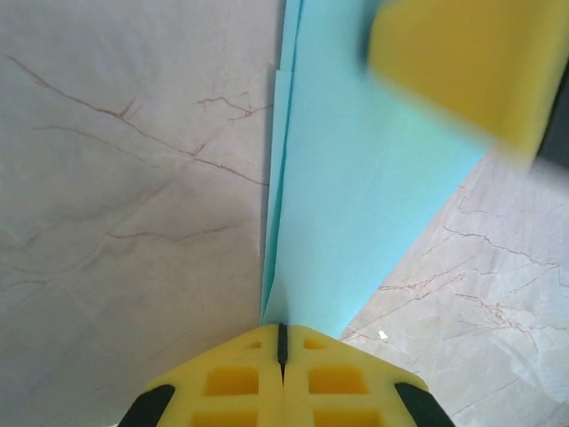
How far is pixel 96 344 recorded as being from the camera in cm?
7.0

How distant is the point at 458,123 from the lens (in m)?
0.062

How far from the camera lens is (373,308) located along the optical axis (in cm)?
11.1

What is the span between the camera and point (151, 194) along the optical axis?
6.7 cm

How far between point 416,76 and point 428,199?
4.9cm

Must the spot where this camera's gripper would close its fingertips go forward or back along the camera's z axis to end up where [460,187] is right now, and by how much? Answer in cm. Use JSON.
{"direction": "forward", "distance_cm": 2.1}

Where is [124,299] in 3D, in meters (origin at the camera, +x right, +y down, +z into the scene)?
(-0.031, 0.017, 0.071)

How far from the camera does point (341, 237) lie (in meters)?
0.092

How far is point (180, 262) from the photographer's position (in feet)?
0.243

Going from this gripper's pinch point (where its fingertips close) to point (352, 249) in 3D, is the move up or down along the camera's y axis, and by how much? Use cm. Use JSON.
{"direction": "up", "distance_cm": 2.6}

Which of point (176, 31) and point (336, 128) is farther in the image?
point (336, 128)

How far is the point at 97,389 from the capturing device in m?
0.073

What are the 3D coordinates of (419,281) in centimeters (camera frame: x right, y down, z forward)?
(4.8, 2.3, 11.9)

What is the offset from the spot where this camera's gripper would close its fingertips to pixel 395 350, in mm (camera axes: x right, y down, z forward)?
(41, 13, 32)

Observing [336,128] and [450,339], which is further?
[450,339]

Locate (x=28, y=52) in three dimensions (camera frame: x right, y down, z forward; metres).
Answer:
(-0.038, -0.024, 0.052)

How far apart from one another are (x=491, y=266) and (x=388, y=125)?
3.53 inches

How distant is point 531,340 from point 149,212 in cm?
21.2

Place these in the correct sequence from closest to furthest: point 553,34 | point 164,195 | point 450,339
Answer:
point 553,34, point 164,195, point 450,339

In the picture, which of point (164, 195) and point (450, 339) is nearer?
point (164, 195)

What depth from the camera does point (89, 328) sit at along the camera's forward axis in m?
0.069

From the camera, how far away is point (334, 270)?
0.095 m

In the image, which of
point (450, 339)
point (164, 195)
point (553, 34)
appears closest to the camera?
point (553, 34)

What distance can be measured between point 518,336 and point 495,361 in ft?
0.062

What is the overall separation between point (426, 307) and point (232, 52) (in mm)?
108

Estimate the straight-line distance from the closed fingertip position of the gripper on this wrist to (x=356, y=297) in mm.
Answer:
27

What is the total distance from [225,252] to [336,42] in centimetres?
5.2
